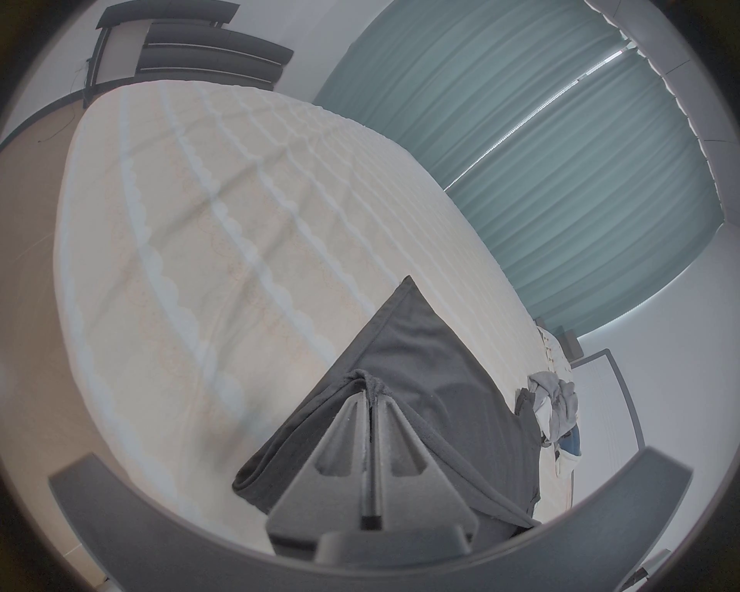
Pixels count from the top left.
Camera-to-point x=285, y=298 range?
I'd say 165mm.
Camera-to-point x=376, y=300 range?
I'd say 238mm.
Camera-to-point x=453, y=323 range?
I'd say 334mm.
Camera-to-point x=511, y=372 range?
I'd say 425mm.
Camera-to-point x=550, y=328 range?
I'd say 1406mm.
